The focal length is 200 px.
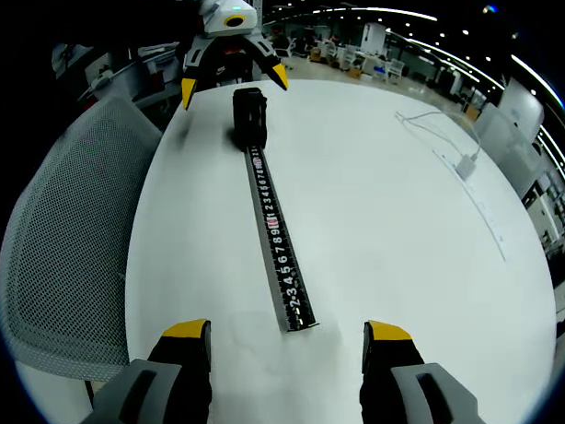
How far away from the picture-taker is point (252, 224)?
0.197 metres

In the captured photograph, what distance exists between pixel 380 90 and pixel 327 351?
2.341 feet

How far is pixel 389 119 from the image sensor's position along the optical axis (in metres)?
0.364

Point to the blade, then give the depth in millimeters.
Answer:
[273, 241], 181 millimeters

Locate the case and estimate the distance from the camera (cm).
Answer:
(250, 110), 25.0 cm

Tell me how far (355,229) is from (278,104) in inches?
12.37

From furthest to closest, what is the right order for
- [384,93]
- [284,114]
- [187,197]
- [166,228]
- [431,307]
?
[384,93] > [284,114] > [187,197] > [166,228] > [431,307]

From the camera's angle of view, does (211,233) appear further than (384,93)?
No

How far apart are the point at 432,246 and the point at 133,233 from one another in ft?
1.188

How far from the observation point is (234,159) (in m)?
0.259

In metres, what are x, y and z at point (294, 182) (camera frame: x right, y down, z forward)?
(0.014, -0.036, 0.232)

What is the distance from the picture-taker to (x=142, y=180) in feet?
0.917

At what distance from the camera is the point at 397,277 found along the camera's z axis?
162 millimetres

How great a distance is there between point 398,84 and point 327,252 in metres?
4.893

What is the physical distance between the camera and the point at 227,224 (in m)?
0.196

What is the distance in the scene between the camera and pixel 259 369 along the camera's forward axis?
11.7cm

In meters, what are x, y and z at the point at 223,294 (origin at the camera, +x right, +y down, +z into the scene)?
(-0.052, 0.071, 0.154)

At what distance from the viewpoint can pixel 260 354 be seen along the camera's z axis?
0.408 ft

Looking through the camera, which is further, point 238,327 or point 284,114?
point 284,114
